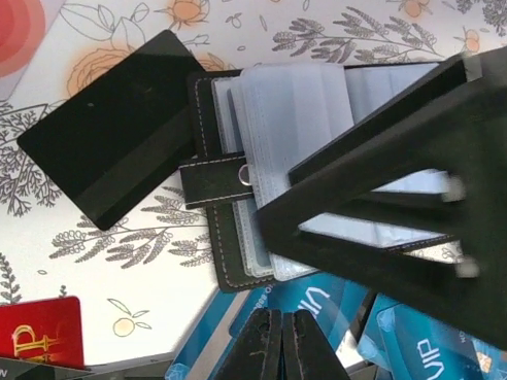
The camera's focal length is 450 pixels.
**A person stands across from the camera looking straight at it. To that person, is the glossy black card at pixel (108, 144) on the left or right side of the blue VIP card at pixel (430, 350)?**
right

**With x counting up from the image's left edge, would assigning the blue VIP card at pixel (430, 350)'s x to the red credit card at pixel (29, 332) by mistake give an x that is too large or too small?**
too large

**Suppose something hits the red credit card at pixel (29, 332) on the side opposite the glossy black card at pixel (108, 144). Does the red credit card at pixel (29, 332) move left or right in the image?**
right

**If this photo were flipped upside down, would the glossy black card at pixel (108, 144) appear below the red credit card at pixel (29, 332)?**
yes

